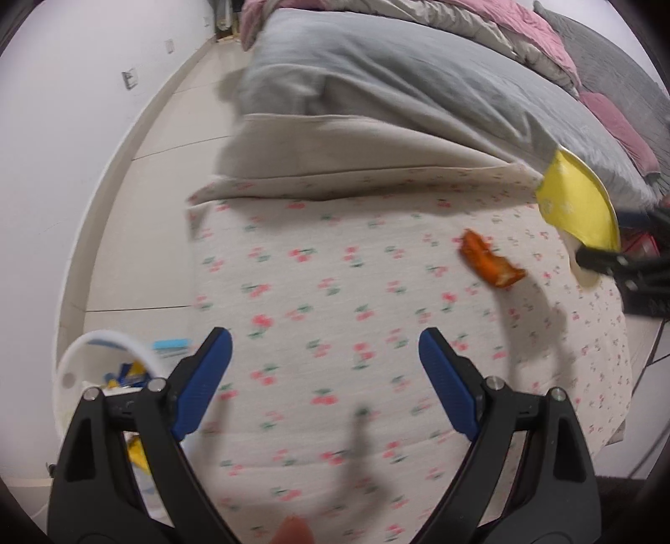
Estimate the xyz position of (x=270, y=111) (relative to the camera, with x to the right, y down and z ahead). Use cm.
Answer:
(-4.0, -11.0, 16.2)

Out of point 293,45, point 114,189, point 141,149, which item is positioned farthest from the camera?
point 141,149

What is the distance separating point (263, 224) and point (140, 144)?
975mm

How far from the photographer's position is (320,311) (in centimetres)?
18.5

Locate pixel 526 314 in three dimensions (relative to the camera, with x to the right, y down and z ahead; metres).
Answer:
(0.196, 0.050, 0.189)

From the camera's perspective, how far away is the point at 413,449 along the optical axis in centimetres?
14.1

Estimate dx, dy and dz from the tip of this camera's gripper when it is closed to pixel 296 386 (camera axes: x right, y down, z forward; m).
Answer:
(-0.019, 0.049, 0.029)

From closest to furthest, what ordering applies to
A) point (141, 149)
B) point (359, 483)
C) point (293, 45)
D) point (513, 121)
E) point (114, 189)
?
point (359, 483), point (293, 45), point (513, 121), point (114, 189), point (141, 149)

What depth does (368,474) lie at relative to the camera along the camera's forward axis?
0.132 m

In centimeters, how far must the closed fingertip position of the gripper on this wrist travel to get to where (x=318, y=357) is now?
5.0

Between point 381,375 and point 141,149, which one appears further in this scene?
point 141,149

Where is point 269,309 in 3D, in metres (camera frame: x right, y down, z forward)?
(-0.040, 0.033, 0.183)

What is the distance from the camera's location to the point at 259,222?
213 mm

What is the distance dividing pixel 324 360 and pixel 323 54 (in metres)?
0.229

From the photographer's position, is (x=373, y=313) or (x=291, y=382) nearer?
(x=291, y=382)

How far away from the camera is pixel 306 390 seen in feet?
0.521

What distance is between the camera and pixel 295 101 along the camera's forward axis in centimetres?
15.4

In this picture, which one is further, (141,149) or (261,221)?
(141,149)

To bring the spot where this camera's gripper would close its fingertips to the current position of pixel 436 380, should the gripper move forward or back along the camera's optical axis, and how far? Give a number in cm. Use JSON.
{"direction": "back", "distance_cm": 4.5}

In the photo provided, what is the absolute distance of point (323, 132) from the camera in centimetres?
16.7

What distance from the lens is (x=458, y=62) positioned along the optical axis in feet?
0.599

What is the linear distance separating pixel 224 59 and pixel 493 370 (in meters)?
1.944

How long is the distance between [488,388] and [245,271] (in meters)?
0.177

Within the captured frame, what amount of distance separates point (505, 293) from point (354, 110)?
0.684 ft

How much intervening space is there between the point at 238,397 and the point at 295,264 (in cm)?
10.9

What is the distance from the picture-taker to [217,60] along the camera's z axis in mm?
1212

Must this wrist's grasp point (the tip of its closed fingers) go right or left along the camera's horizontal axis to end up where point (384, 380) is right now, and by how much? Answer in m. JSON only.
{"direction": "right", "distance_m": 0.042}
